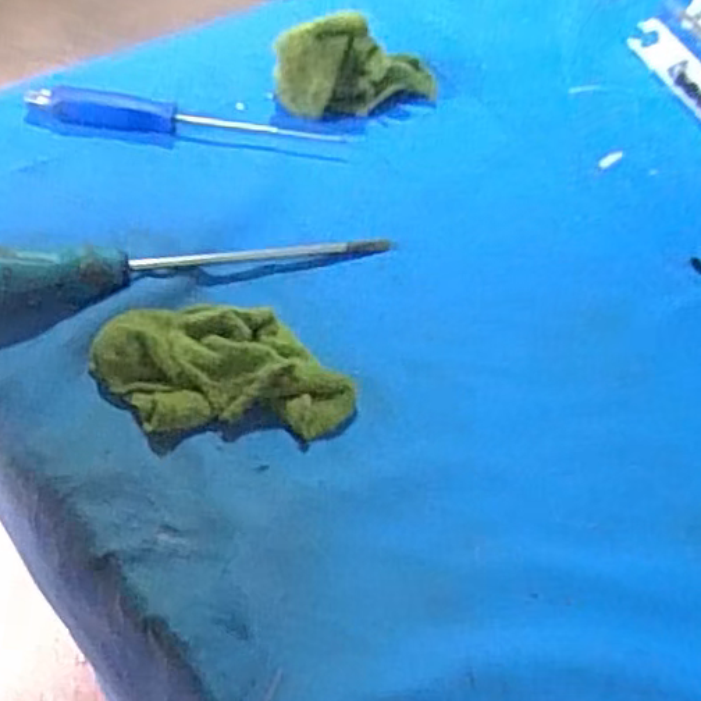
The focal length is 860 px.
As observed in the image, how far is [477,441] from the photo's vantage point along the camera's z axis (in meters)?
0.414

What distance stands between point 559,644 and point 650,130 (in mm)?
378

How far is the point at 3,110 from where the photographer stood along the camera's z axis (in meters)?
0.510

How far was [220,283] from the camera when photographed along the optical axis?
1.470 feet

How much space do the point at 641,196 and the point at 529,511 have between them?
0.247 m

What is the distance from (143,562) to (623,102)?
1.532 ft

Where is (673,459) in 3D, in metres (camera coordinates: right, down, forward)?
(0.147, 0.052, 0.424)

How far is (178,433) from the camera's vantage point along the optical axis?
1.250 ft

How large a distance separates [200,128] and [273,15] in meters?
0.120

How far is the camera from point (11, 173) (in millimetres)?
483

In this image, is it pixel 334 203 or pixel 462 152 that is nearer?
pixel 334 203

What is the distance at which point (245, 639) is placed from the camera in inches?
12.79

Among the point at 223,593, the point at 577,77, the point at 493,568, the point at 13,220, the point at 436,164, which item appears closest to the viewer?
the point at 223,593

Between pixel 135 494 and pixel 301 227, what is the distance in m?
0.192

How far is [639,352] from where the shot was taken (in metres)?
0.466

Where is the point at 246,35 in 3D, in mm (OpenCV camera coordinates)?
(-71, -206, 575)

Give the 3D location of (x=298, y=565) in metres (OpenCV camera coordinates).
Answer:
(-0.023, 0.089, 0.351)

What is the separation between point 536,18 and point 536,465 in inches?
16.12

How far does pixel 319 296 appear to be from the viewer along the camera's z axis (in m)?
0.453

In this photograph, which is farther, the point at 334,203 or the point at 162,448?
the point at 334,203

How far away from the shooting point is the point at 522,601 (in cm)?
36.2

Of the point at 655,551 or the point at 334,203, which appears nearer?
the point at 655,551

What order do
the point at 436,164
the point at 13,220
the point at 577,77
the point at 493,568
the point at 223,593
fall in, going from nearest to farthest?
the point at 223,593, the point at 493,568, the point at 13,220, the point at 436,164, the point at 577,77
